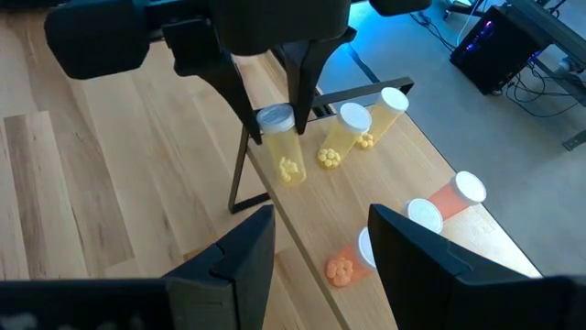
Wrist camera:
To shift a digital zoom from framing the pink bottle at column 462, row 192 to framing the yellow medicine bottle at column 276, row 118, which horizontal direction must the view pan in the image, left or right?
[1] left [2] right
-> 1
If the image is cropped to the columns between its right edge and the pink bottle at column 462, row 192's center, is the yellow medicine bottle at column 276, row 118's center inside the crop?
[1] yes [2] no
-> 2
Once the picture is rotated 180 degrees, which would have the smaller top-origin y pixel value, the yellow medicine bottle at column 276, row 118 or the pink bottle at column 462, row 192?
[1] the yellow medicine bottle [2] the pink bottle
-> 2
